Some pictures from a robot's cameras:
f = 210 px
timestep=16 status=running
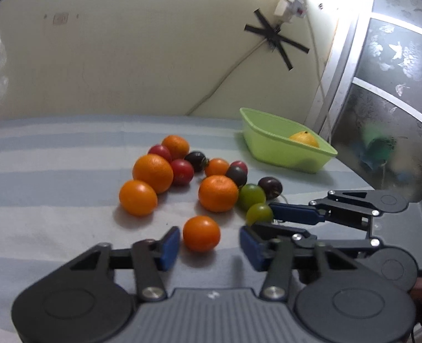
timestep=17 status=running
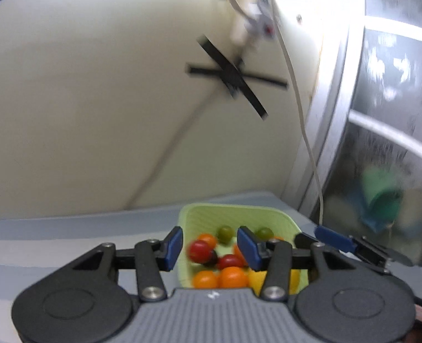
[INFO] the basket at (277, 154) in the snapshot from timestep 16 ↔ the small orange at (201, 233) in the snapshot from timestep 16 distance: 21 centimeters
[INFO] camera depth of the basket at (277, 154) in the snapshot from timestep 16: 31 centimeters
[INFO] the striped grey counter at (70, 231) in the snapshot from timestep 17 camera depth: 26 centimeters
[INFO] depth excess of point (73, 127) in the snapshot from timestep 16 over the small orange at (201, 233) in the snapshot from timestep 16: 16 centimeters
